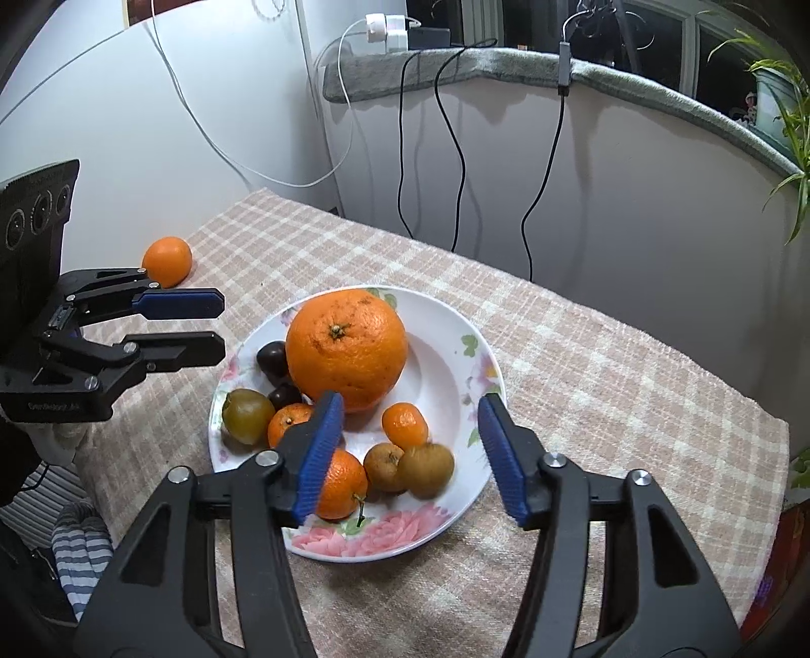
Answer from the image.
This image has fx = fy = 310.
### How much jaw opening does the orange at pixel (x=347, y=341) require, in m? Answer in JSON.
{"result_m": 0.068}

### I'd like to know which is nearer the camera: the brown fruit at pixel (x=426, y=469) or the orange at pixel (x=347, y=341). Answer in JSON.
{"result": "brown fruit"}

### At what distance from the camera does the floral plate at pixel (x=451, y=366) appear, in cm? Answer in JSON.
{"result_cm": 18.6}

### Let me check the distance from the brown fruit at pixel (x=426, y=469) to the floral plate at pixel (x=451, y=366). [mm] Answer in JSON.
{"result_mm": 69}

